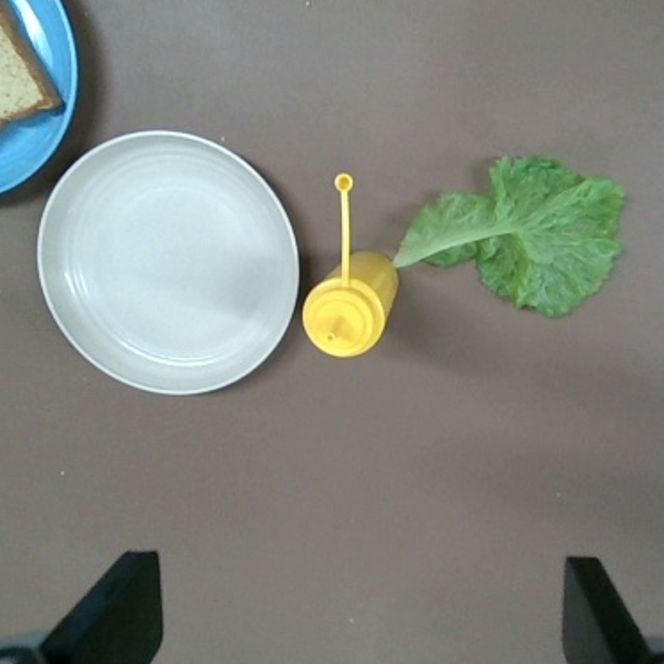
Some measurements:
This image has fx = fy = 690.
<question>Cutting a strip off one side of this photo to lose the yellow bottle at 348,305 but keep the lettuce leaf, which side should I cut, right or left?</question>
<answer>left</answer>
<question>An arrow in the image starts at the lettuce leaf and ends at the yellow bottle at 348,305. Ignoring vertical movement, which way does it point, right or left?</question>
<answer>left</answer>
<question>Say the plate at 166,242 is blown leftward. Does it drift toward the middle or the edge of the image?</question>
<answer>the edge</answer>
